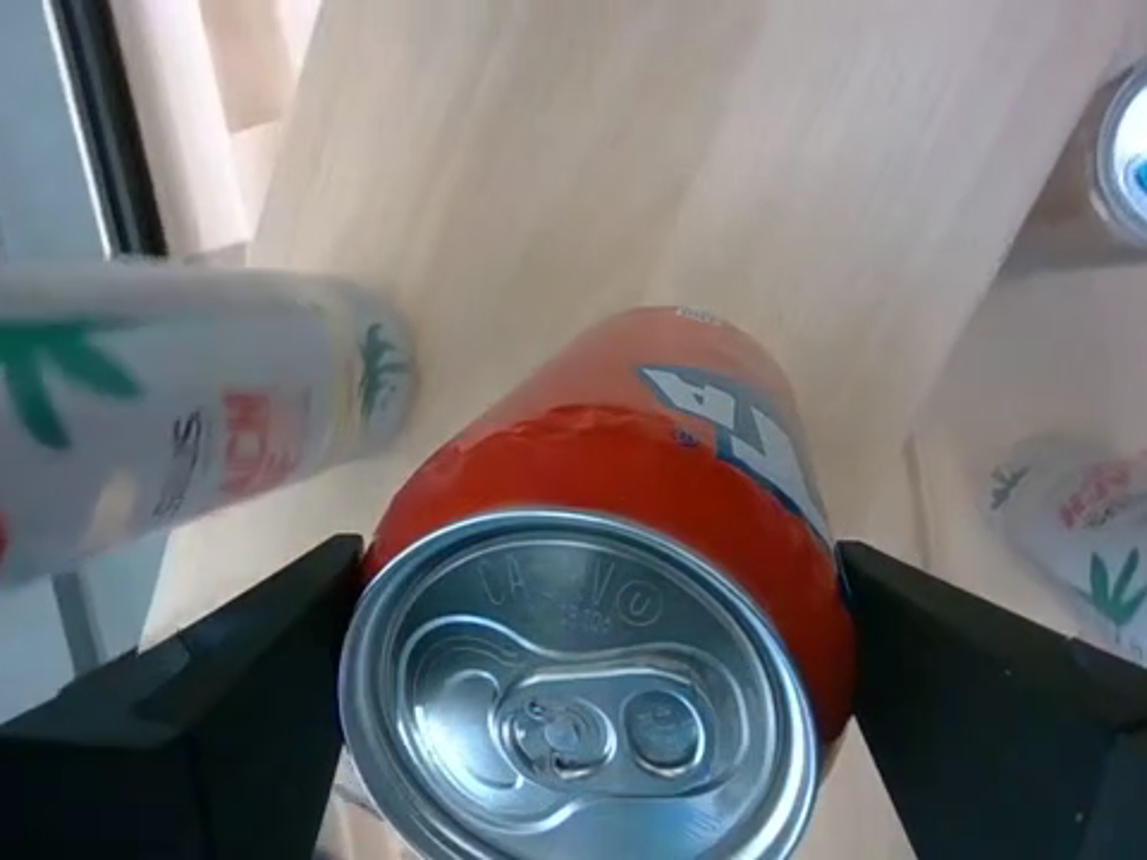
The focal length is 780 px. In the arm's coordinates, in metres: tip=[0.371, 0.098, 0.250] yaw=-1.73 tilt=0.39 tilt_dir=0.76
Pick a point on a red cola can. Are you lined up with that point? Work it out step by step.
Red cola can: pixel (598, 665)
Going straight down, the gripper lands at: (599, 571)
Error right in the picture: about 0.006 m
Error up in the picture: about -0.003 m
Picture right, in the arm's axes = (cos(yaw), sin(yaw)) = (cos(-1.73), sin(-1.73)) = (-0.159, -0.987)
Picture up, in the arm's axes = (-sin(yaw), cos(yaw)) = (0.987, -0.159)
Move = error right * picture right + error up * picture up = 0.006 * (-0.159, -0.987) + (-0.003) * (0.987, -0.159) = (-0.004, -0.005) m
Target = tip + move = (0.371, 0.098) + (-0.004, -0.005) = (0.367, 0.093) m
Length of the move = sqrt((-0.004)^2 + (-0.005)^2) = 0.006 m
Lined up (within 0.02 m)? 0.006 < 0.02, so yes
